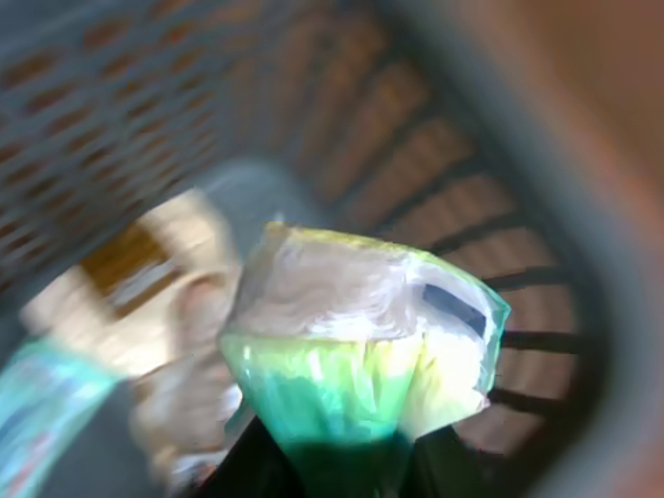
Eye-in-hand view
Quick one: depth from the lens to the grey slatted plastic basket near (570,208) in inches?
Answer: approx. 7.7 in
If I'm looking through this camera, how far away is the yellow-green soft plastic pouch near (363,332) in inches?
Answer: approx. 2.6 in
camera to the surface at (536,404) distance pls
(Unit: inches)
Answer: approx. 8.6 in
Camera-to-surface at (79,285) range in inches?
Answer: approx. 13.5 in
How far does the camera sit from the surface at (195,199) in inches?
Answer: approx. 15.0 in
